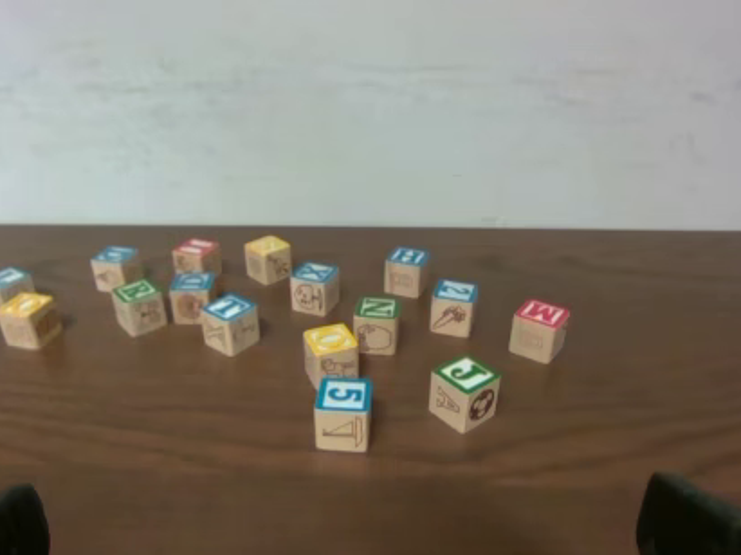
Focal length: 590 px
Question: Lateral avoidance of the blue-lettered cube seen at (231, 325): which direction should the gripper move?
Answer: Right

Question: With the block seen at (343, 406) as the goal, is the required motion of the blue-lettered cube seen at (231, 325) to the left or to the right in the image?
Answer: Right

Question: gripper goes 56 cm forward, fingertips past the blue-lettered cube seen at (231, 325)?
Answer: Yes

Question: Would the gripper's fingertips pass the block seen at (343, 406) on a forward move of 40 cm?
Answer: Yes

